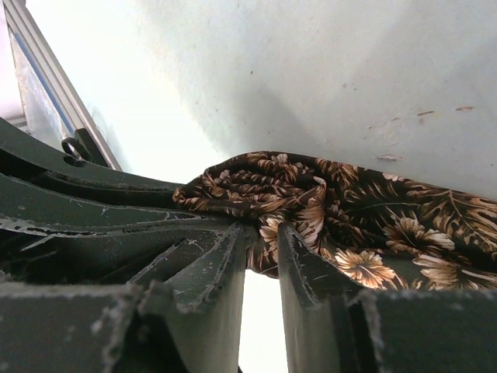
Input: How far must the fingertips go to be at the fabric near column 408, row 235? A rough figure will do.
Output: 0.06m
